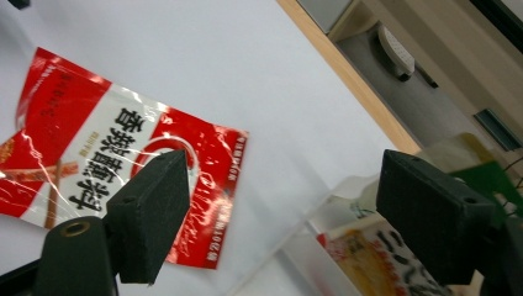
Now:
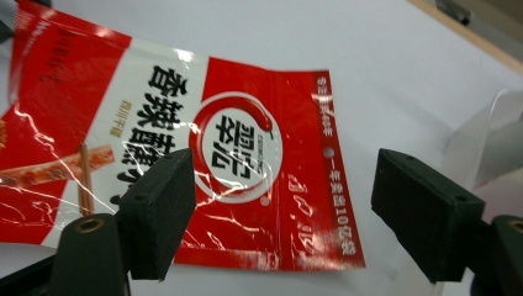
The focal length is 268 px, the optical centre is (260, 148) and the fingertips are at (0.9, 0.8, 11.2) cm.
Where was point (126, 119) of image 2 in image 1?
[92, 144]
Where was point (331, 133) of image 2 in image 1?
[234, 179]
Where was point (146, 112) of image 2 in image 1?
[107, 141]
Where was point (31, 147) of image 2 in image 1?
[26, 158]
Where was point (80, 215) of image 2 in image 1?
[48, 204]
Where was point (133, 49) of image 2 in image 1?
[111, 93]
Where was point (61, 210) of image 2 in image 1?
[36, 198]
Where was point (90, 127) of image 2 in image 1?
[67, 148]
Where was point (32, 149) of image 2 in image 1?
[27, 159]
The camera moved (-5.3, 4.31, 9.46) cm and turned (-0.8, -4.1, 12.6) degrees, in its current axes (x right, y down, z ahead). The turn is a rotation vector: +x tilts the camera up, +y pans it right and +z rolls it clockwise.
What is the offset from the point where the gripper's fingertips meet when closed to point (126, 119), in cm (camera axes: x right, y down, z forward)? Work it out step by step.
In image 1: (92, 144)
Lens distortion: small
With the camera's turn undone = (92, 144) rotated by (0.8, 4.1, -12.6) degrees = (120, 174)
Disparity in y = 174 - 119 = 55 px
Pixels from centre = 174 - 148 = 26 px
Depth = (focal length * move down - pixels from centre * move ahead) / disparity = (268 * 4.31 - 26 * 9.46) / 55 = (1155.08 - 245.96) / 55 = 909.12 / 55 = 16.5 cm
Right of the camera = (x - centre x) * depth / focal length = (126 - 260) * 16.5 / 268 = -8.2 cm
Down from the camera = (y - centre y) * depth / focal length = (119 - 148) * 16.5 / 268 = -1.8 cm
From the fingertips = (right, down, depth) - fingertips = (-8.2, -1.8, 16.5) - (0.9, 0.8, 11.2) = (-9.1, -2.6, 5.3) cm
Is that point where the fingertips would close? no
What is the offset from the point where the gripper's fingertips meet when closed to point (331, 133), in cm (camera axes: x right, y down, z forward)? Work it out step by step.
In image 1: (234, 179)
Lens distortion: small
With the camera's turn undone = (234, 179) rotated by (0.8, 4.1, -12.6) degrees = (260, 178)
Disparity in x = 260 - 331 = -71 px
Pixels from centre = 260 - 260 = 0 px
Depth = (focal length * move right - pixels from centre * move ahead) / disparity = (268 * (-5.3) - 0 * 9.46) / (-71) = (-1420.4 - 0) / (-71) = -1420.4 / (-71) = 20.0 cm
Right of the camera = (x - centre x) * depth / focal length = (331 - 260) * 20.0 / 268 = 5.3 cm
Down from the camera = (y - centre y) * depth / focal length = (133 - 148) * 20.0 / 268 = -1.1 cm
From the fingertips = (right, down, depth) - fingertips = (5.3, -1.1, 20.0) - (0.9, 0.8, 11.2) = (4.4, -1.9, 8.8) cm
Is that point where the fingertips would close? no
